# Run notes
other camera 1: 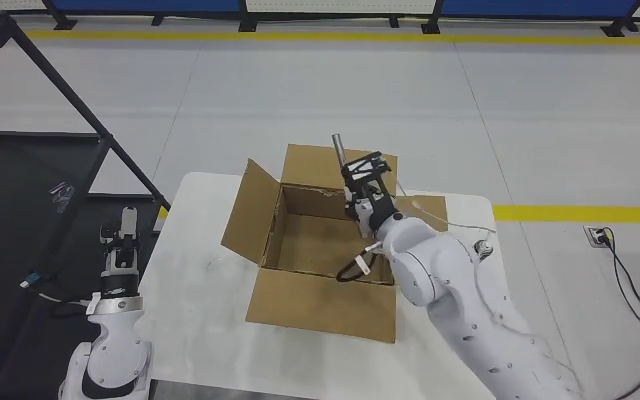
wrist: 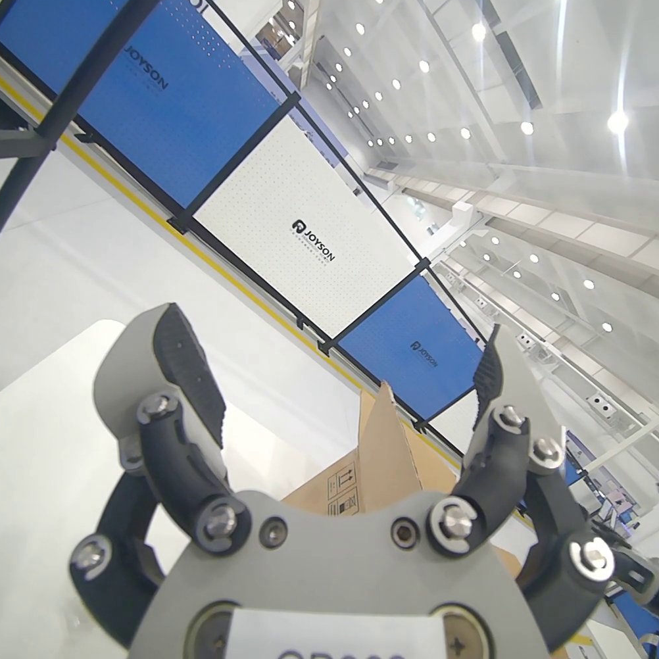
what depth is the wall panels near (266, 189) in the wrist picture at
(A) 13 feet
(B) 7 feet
B
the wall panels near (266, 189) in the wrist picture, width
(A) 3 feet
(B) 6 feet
A
